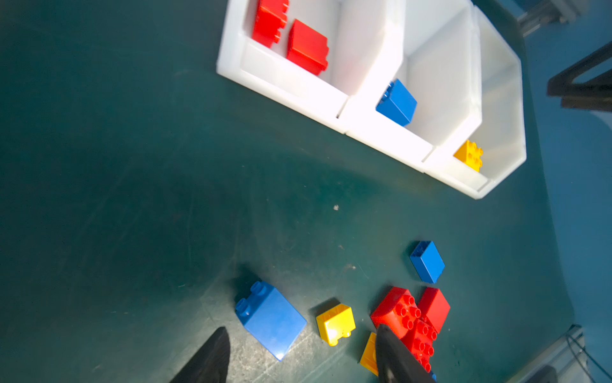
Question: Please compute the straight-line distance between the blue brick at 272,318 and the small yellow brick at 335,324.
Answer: 7.0 centimeters

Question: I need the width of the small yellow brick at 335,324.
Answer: 3.4 centimeters

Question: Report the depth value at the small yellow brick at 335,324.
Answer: 19.1 centimeters

